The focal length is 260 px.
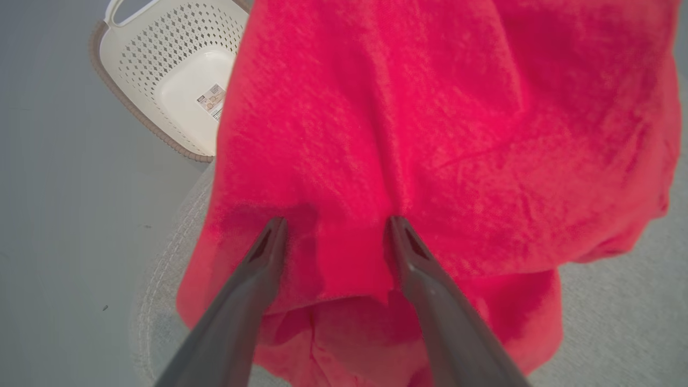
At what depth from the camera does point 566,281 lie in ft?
0.60

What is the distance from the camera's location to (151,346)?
0.500 ft

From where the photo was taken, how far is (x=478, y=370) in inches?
2.08

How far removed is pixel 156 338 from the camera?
0.15m

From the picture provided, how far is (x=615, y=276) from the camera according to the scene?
0.19 m

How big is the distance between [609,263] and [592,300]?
34mm

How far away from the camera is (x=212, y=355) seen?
0.184 ft

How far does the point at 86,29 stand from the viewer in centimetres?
39.0

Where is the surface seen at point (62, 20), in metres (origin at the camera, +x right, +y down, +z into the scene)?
(-0.460, -0.304, 0.389)

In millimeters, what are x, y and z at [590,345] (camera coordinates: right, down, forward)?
(181, 102, 182)

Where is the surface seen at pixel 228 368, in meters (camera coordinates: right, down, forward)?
(-0.025, 0.036, 0.056)

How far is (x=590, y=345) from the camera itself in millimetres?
182

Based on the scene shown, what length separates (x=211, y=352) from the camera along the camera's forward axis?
56mm

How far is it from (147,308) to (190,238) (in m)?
0.05
